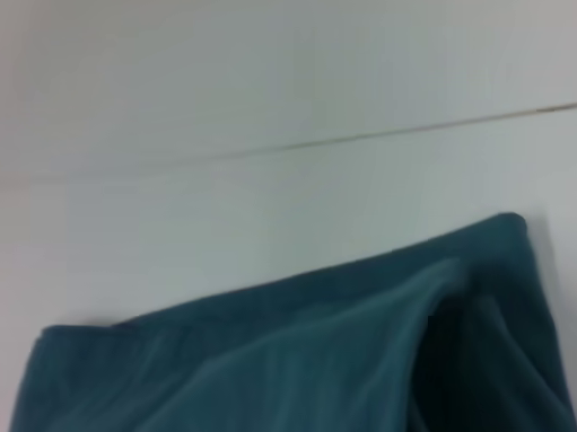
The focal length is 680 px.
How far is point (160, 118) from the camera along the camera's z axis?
19.16 inches

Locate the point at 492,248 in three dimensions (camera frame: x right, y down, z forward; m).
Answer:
(0.090, 0.014, 0.302)

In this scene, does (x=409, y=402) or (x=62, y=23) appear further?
(x=62, y=23)

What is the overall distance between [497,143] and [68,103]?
369mm

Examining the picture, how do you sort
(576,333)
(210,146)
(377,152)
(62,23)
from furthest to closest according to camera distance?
1. (62,23)
2. (210,146)
3. (377,152)
4. (576,333)

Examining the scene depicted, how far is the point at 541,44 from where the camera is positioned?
353mm

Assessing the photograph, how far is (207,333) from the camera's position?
14.06 inches

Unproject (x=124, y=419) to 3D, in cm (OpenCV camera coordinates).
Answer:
(-8.3, 10.4, 34.9)

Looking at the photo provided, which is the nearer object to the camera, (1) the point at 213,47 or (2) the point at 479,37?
(2) the point at 479,37

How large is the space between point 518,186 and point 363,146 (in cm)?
9.3

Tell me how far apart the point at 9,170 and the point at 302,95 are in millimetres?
268

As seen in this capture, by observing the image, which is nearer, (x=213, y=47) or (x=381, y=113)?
(x=381, y=113)

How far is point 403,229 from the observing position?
13.11 inches

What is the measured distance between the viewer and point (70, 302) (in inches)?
16.80

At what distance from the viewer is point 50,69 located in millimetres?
613

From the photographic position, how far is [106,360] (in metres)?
0.381

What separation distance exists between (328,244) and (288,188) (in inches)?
2.00

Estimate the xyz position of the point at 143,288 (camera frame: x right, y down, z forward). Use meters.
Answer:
(-0.085, 0.042, 0.401)

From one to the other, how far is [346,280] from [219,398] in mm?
83

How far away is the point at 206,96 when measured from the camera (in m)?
0.474

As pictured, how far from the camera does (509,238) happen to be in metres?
0.300

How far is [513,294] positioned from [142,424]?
18.9 cm

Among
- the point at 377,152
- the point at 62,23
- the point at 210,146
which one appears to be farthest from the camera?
the point at 62,23
